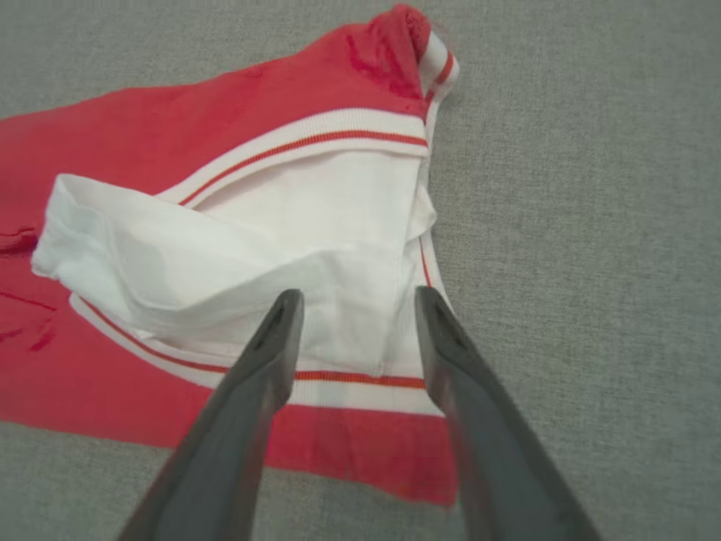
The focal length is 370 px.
Say the depth of the spot at pixel (436, 31). Give it in millimeters.

187 millimeters.

How far back from the lens is the spot at pixel (466, 88)? Give it in millimeters.

175 millimeters.

I want to know how far the spot at pixel (423, 186) is from the camera. Give it in millimeters.

149 millimeters.

What distance is the spot at pixel (114, 506) from the camera at? Give it in millimeters.

145 millimeters.

